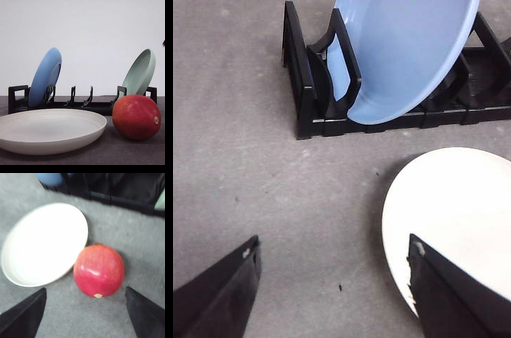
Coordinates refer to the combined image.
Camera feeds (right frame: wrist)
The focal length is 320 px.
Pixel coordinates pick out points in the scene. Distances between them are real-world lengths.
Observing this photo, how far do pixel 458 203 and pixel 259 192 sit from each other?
20.7 centimetres

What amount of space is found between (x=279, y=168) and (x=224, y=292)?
24.4 cm

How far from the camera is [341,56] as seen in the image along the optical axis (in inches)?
14.78

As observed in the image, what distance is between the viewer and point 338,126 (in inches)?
13.68

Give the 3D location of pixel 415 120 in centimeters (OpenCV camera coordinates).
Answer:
(8.6, -5.7, 37.7)

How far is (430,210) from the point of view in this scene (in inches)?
13.17

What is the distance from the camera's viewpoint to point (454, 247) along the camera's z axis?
0.318 metres

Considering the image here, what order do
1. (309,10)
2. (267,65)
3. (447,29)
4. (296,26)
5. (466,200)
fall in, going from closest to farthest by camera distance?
(447,29)
(296,26)
(466,200)
(267,65)
(309,10)

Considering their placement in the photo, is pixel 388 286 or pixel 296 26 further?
pixel 296 26

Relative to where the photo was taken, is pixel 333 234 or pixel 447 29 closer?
pixel 447 29

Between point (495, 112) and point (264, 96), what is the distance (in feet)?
0.923

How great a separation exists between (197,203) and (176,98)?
12.7 cm

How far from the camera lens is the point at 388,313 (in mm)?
279

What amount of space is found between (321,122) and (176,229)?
171mm

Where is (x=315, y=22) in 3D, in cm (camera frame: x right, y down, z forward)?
(-3.8, -20.4, 44.6)

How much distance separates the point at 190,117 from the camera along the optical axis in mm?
334

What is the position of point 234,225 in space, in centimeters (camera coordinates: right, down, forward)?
(-9.7, 5.1, 28.8)

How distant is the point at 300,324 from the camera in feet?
0.856

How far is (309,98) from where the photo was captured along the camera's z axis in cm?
29.7

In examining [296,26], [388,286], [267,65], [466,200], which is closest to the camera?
[388,286]

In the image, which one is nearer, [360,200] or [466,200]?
[360,200]

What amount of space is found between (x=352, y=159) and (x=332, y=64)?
0.119m

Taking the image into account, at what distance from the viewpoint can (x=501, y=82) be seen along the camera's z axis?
0.359 meters
